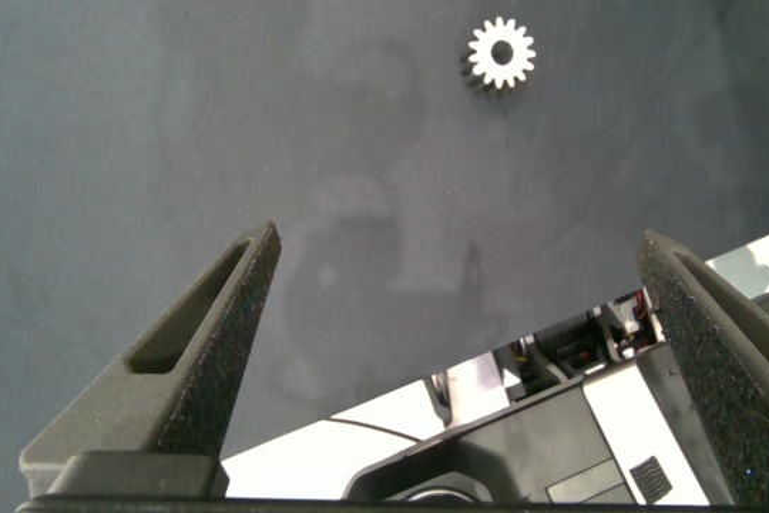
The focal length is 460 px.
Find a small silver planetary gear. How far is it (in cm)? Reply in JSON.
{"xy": [500, 56], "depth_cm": 29.8}
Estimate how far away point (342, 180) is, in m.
0.30
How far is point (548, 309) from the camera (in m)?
0.34
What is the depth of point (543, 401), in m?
0.39
